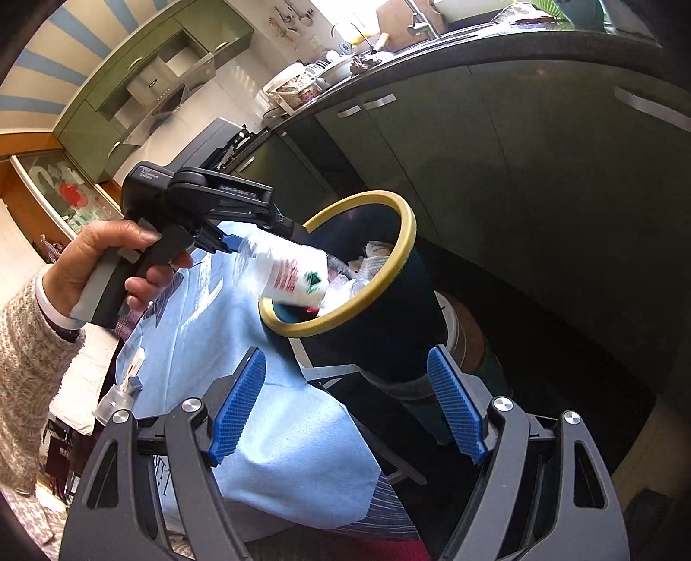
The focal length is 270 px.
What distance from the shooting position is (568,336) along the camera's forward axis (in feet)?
1.830

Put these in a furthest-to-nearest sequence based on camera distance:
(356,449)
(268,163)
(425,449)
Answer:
(268,163), (425,449), (356,449)

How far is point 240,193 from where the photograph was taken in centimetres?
17.9

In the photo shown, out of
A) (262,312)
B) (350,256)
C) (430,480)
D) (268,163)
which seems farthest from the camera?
(268,163)

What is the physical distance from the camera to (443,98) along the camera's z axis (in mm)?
386

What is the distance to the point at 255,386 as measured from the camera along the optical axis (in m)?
0.103

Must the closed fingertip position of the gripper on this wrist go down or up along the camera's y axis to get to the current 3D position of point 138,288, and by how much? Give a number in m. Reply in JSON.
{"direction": "up", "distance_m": 0.034}

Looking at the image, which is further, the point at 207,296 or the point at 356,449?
the point at 207,296

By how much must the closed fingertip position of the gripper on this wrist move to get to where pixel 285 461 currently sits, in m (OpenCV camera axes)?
(-0.041, 0.086, 0.023)

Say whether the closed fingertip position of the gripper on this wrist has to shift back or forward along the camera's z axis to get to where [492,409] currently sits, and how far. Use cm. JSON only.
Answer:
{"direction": "back", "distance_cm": 6.2}

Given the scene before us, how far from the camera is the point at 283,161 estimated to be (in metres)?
1.773

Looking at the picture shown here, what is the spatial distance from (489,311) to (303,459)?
809mm

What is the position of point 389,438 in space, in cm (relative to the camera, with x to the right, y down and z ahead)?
(14.8, 49.4, 74.6)

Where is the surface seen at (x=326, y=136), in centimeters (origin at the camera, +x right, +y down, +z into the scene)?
(-7.1, -64.2, 102.5)

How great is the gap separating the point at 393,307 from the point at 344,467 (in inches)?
6.97

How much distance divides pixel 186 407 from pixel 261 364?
1.83 inches

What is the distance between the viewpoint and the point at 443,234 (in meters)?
0.931

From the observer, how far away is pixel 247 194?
0.184 m

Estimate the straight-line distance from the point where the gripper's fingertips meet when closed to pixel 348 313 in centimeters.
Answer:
11.7

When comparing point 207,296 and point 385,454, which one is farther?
point 385,454

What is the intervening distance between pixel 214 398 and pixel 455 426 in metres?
0.084

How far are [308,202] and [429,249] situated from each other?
1.214 meters

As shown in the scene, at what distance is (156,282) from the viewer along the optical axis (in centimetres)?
17.4

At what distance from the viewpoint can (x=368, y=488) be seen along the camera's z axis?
17.8cm

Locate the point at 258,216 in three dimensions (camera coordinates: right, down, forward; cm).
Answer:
(-6.8, -5.4, 20.1)

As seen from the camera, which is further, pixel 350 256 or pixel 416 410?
pixel 416 410

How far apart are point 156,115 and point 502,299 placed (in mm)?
2488
